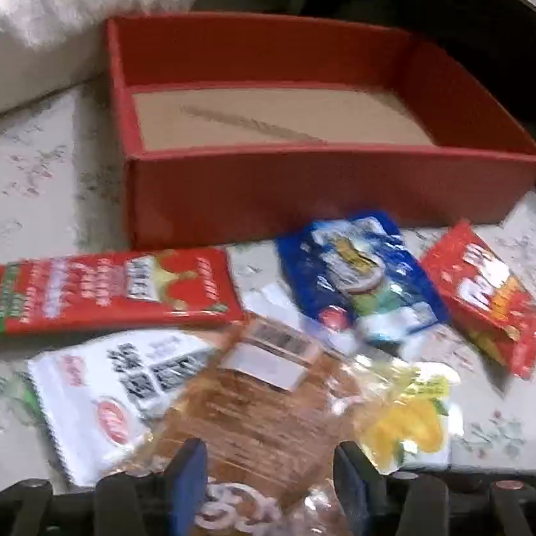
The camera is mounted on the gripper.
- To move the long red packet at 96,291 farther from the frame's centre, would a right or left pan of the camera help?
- Right
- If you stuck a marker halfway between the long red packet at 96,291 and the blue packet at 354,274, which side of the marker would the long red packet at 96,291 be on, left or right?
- Left
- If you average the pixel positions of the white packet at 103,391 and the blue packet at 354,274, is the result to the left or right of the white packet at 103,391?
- Right
